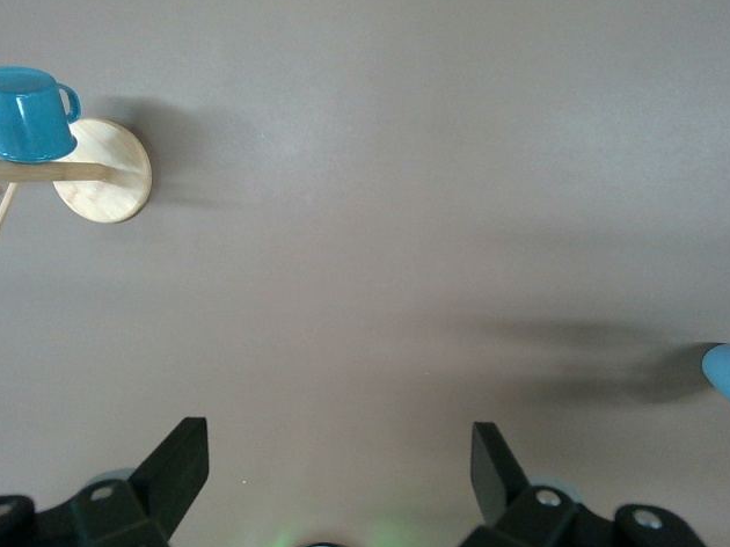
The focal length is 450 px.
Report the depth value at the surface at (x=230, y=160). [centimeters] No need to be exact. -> 57 cm.
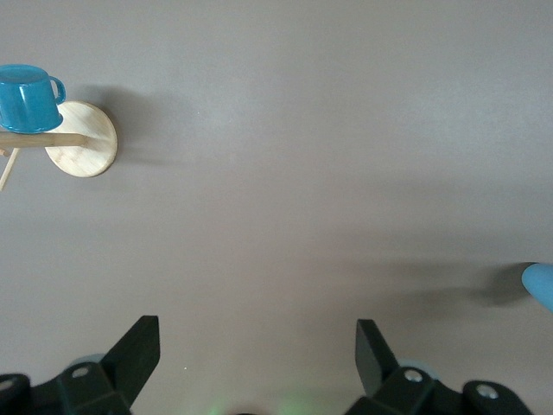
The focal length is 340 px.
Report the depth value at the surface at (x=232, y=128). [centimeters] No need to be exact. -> 57 cm.
